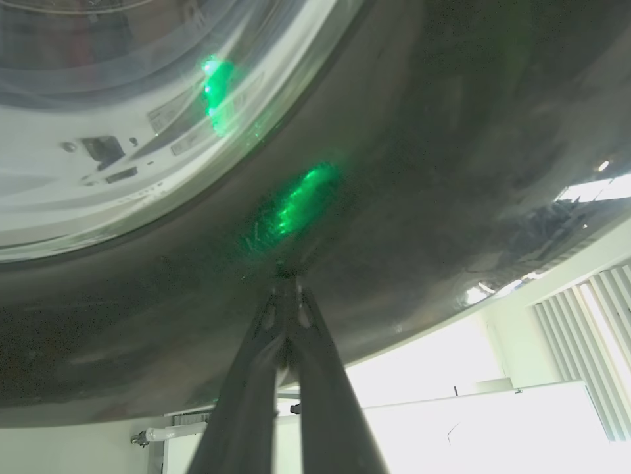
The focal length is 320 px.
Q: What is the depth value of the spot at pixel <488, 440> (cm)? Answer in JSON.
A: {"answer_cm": 107.7}
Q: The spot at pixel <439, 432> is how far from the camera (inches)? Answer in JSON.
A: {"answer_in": 42.1}
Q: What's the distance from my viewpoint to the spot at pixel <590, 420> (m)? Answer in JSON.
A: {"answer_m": 1.169}
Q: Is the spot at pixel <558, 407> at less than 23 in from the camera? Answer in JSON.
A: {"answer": false}
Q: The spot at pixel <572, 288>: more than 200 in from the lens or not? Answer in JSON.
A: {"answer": false}
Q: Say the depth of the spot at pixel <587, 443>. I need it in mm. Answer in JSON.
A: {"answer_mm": 1117}
